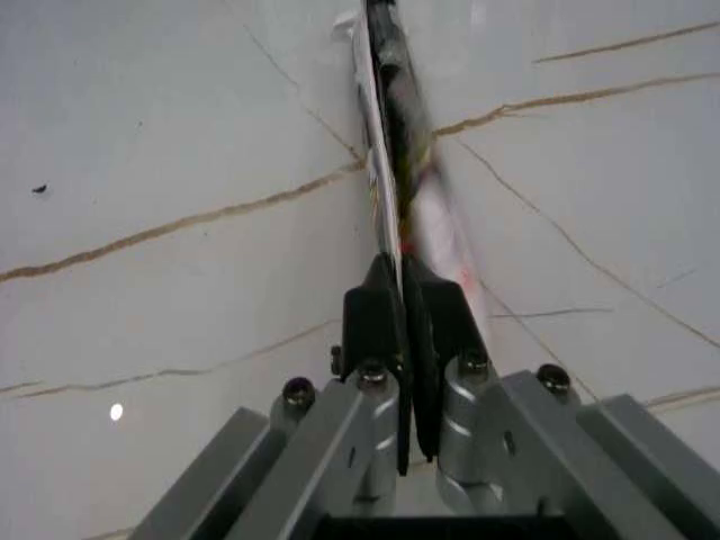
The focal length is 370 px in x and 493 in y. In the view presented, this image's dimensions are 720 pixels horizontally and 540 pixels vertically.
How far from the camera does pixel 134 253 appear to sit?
0.564ft

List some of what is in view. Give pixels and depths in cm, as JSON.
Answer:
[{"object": "thin flat wrapper", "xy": [393, 135], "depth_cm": 15.9}]

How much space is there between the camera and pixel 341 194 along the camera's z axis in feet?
0.579

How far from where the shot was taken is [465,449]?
0.090 meters

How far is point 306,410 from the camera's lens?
8.4 centimetres

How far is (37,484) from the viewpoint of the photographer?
12.7cm

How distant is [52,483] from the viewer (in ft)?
0.414

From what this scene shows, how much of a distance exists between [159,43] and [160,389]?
0.212 meters

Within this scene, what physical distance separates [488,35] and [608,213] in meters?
0.119

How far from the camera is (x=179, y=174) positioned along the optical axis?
0.194 meters

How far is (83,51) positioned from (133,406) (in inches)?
9.44

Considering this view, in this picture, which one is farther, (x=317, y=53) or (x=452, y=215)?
(x=317, y=53)

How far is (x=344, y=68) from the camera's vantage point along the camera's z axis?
0.225 m

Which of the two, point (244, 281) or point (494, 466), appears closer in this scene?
point (494, 466)

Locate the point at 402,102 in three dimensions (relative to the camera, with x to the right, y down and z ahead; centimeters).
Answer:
(2.1, -5.6, 16.3)

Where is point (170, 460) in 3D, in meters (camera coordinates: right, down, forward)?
(-0.065, 0.050, 0.126)

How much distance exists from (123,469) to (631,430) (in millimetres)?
149

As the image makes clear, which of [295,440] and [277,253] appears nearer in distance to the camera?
[295,440]
